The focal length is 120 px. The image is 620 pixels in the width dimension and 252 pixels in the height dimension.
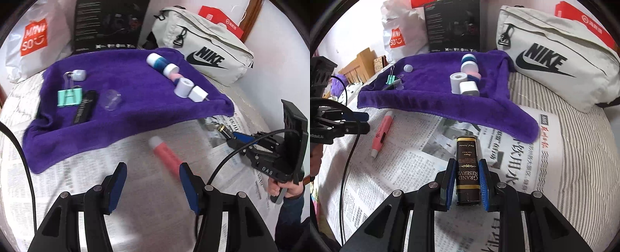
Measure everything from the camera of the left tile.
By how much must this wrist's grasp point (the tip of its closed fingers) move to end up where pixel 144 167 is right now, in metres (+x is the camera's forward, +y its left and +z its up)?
(0.010, 0.010, -0.005)

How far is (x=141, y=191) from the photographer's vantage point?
0.405ft

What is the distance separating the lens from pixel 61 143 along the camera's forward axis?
10.3 cm

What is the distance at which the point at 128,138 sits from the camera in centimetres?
15.6

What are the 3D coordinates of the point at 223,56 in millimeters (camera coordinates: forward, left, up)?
(267, -222, 247)

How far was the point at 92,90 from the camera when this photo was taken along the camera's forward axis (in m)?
0.163

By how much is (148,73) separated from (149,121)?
15.2 cm

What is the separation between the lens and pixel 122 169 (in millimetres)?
104

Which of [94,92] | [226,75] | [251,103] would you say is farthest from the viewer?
[251,103]

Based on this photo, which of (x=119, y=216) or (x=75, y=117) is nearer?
(x=119, y=216)

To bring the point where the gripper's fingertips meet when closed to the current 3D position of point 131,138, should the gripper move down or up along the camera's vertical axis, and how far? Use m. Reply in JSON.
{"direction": "up", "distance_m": 0.030}

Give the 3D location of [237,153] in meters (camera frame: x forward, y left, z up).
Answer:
(0.176, -0.152, -0.033)

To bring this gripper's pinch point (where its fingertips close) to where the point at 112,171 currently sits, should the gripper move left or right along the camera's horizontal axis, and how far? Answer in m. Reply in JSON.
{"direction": "left", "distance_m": 0.047}

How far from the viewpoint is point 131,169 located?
0.136 m

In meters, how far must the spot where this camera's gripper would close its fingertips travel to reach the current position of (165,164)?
0.024

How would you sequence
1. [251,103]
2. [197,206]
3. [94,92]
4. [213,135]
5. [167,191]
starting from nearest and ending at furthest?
[197,206]
[167,191]
[94,92]
[213,135]
[251,103]

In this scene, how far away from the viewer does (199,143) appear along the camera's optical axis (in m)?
0.181

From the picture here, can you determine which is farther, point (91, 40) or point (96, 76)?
point (91, 40)

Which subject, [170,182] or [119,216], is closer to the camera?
[119,216]

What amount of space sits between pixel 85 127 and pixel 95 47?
318 mm

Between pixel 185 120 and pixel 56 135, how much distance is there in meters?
0.186

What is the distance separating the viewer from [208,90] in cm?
23.7

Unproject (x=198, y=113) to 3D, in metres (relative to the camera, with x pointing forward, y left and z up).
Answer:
(0.190, -0.076, 0.037)

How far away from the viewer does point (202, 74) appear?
13.49 inches

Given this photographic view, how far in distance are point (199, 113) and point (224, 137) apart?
7.4 centimetres

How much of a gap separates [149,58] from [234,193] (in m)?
0.327

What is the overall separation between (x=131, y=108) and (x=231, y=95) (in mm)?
353
